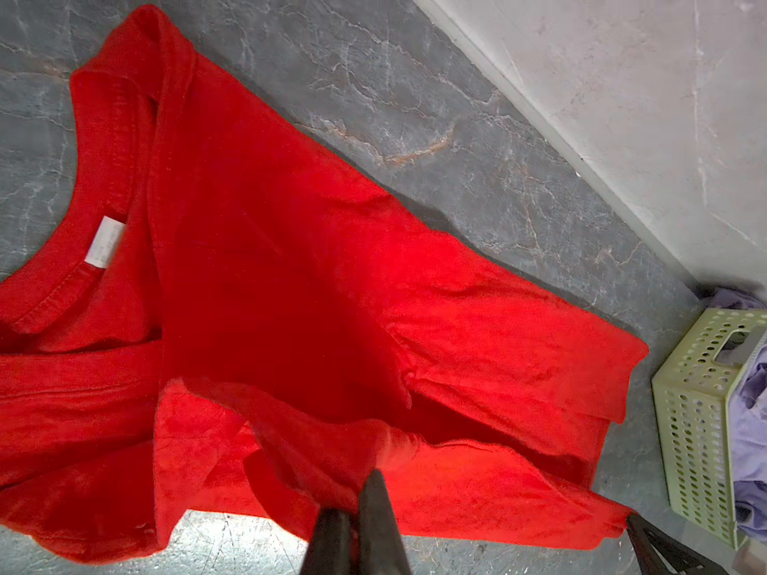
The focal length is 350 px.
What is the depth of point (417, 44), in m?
0.278
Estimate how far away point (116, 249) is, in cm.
19.3
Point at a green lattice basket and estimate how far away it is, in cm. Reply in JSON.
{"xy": [694, 383], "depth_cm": 47.2}
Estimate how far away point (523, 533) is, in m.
0.386
